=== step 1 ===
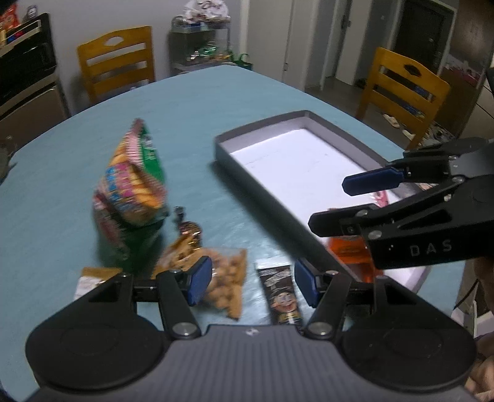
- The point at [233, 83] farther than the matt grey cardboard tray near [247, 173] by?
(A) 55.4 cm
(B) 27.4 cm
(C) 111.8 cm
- B
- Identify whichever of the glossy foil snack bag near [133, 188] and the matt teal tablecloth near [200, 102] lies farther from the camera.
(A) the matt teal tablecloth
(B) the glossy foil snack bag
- A
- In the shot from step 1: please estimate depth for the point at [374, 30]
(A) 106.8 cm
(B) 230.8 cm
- B
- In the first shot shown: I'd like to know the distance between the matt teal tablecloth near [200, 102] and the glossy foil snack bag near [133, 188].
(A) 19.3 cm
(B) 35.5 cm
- B
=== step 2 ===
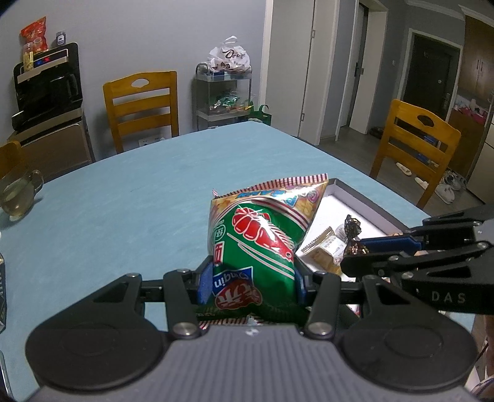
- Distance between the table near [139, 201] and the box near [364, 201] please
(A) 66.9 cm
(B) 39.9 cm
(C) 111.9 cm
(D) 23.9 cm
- B
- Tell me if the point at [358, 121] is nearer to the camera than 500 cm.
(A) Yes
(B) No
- A
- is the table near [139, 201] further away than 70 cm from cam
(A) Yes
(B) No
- B
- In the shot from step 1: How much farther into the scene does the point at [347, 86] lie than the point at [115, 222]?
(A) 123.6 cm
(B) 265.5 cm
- B
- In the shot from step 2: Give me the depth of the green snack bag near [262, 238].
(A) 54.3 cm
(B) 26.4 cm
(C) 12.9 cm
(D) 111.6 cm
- C
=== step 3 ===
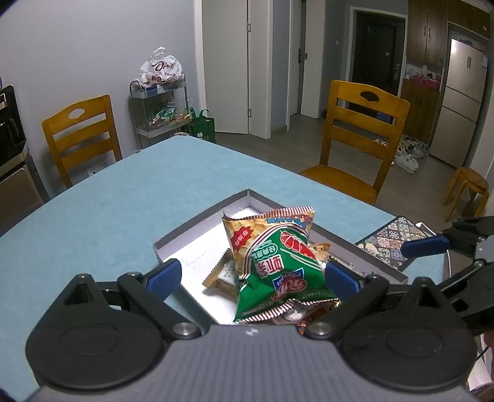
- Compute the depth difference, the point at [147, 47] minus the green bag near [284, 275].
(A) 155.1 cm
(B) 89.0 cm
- B
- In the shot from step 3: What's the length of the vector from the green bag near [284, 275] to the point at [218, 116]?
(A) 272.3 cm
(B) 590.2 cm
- A
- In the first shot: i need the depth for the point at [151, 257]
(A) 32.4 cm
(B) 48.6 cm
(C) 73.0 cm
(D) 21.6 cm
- D
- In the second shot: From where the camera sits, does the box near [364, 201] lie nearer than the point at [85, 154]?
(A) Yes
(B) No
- A
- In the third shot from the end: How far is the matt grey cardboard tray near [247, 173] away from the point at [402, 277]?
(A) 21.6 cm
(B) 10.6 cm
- A
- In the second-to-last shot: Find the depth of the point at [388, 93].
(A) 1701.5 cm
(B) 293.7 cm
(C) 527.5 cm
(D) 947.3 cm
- B
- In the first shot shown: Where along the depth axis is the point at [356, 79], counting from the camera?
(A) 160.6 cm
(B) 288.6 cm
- B
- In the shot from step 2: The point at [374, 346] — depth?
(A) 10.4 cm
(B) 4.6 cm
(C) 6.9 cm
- B
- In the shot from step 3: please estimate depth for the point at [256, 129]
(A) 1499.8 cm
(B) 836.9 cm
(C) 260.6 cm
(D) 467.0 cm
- C
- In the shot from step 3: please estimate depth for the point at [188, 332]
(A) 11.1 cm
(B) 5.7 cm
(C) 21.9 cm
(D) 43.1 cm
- B
